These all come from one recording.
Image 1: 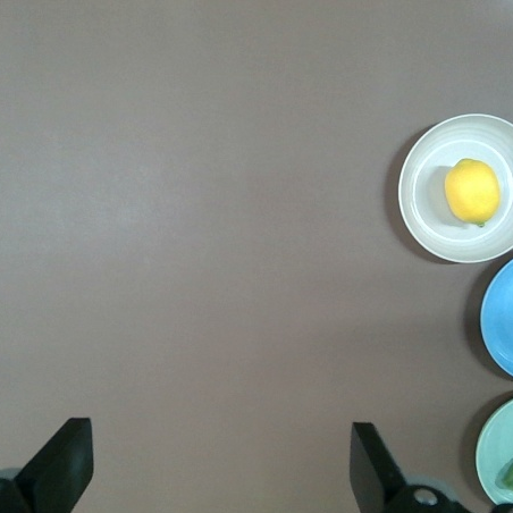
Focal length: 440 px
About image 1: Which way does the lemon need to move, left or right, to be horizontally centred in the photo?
left
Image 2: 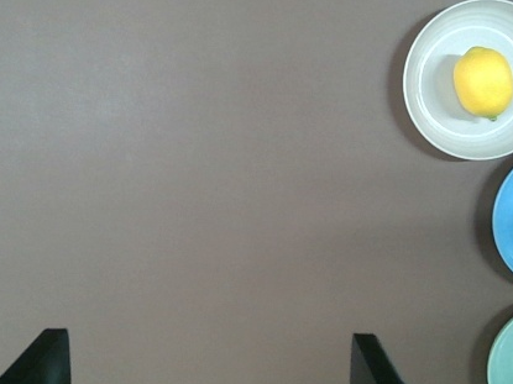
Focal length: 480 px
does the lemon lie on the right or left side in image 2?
right
